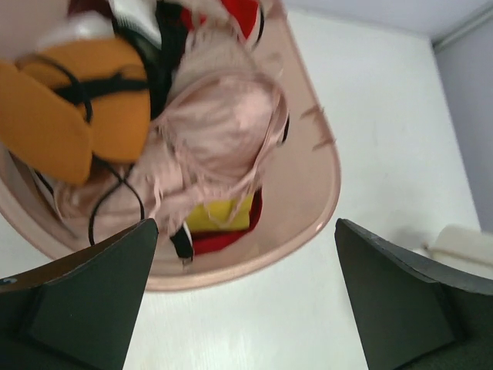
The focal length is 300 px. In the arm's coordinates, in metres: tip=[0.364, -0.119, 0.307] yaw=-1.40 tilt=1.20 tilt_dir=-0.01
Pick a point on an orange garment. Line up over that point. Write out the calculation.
Orange garment: pixel (69, 108)
Spot straight below the gripper: (171, 250)
Offset right in the picture ≈ -0.098 m
Offset up in the picture ≈ 0.094 m
Picture right, in the arm's axes = (cos(yaw), sin(yaw)) = (cos(-1.40), sin(-1.40)) = (0.170, -0.985)
Picture up, in the arm's axes = (-sin(yaw), cos(yaw)) = (0.985, 0.170)
Move = offset right · picture right + offset up · picture up = -0.098 · (0.170, -0.985) + 0.094 · (0.985, 0.170) = (0.076, 0.113) m
New position = tip + move = (0.364, -0.119) + (0.076, 0.113) = (0.440, -0.006) m
Distance to move = √(0.076² + 0.113²) = 0.136 m
Lined up already (within 0.02 m)? 0.136 ≥ 0.02, so no
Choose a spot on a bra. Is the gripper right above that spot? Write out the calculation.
Bra: pixel (223, 139)
Spot straight below the gripper: (171, 250)
Offset right in the picture ≈ 0.037 m
Offset up in the picture ≈ 0.111 m
Picture right, in the arm's axes = (cos(yaw), sin(yaw)) = (cos(-1.40), sin(-1.40)) = (0.170, -0.985)
Picture up, in the arm's axes = (-sin(yaw), cos(yaw)) = (0.985, 0.170)
Move = offset right · picture right + offset up · picture up = 0.037 · (0.170, -0.985) + 0.111 · (0.985, 0.170) = (0.116, -0.018) m
New position = tip + move = (0.364, -0.119) + (0.116, -0.018) = (0.480, -0.137) m
Distance to move = √(0.116² + (-0.018)²) = 0.117 m
Lined up (within 0.02 m)? 0.117 ≥ 0.02, so no
